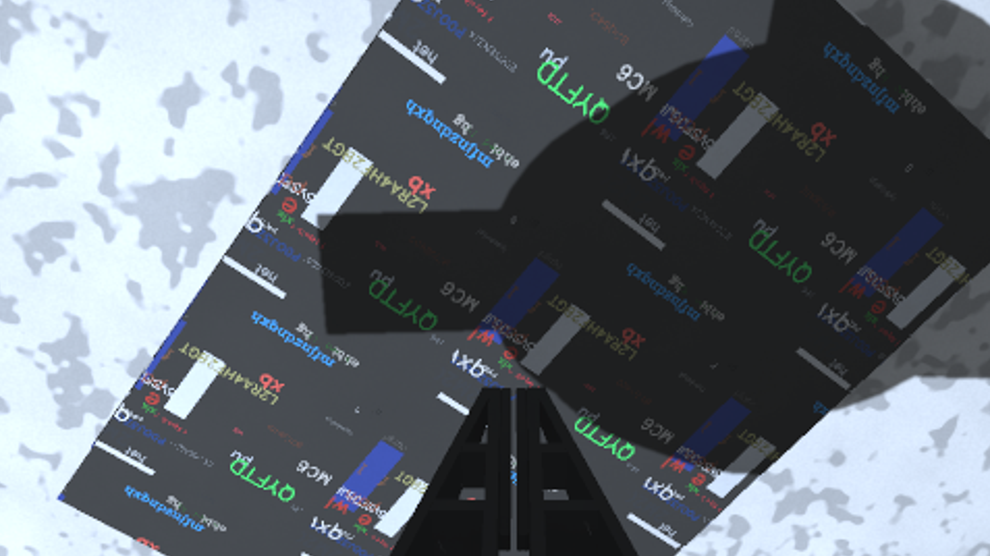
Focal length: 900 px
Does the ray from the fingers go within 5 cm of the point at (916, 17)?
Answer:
No
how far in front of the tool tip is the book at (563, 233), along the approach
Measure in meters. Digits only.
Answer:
0.046
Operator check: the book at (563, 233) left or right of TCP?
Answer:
right
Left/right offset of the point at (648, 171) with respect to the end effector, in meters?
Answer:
0.027 to the right
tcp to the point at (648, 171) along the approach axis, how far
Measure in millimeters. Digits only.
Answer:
49
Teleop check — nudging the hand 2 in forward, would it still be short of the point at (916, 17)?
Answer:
Yes
